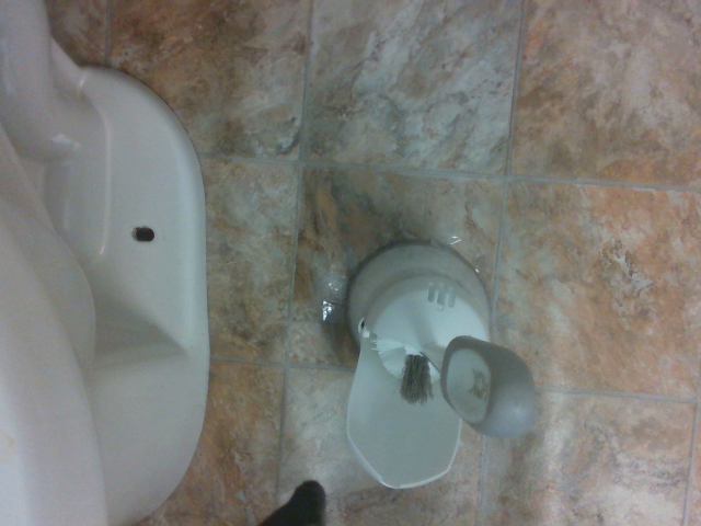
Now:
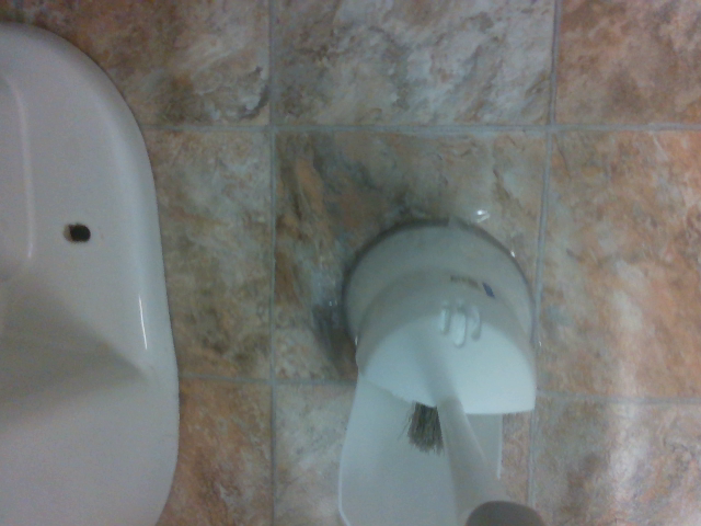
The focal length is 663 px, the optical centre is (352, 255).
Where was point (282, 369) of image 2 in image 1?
[294, 355]
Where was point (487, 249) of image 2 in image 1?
[458, 263]
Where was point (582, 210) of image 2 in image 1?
[528, 239]
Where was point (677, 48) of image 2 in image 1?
[598, 126]
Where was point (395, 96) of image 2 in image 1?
[395, 146]
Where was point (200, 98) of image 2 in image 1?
[248, 136]
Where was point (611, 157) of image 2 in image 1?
[550, 201]
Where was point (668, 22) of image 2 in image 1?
[592, 107]
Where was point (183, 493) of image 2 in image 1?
[201, 455]
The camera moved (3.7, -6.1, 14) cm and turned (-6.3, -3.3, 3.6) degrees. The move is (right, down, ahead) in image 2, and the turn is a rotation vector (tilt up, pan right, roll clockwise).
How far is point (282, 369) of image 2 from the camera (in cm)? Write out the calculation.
In image 1: (294, 355)
Lens distortion: small
Without the rotation = (294, 355) rotated by (6.3, 3.3, -3.6) degrees = (337, 283)
Disparity in y = 283 - 369 = -86 px
Pixels from centre = 283 - 255 = 28 px
Depth = (focal length * move down - pixels from centre * move ahead) / disparity = (663 * (-6.1) - 28 * 14) / (-86) = (-4044.3 - 392) / (-86) = -4436.3 / (-86) = 51.6 cm
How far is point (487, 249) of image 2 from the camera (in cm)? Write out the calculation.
In image 1: (458, 263)
Lens distortion: small
Without the rotation = (458, 263) rotated by (6.3, 3.3, -3.6) degrees = (496, 182)
Disparity in y = 182 - 249 = -67 px
Pixels from centre = 182 - 255 = -73 px
Depth = (focal length * move down - pixels from centre * move ahead) / disparity = (663 * (-6.1) - (-73) * 14) / (-67) = (-4044.3 - (-1022)) / (-67) = -3022.3 / (-67) = 45.1 cm
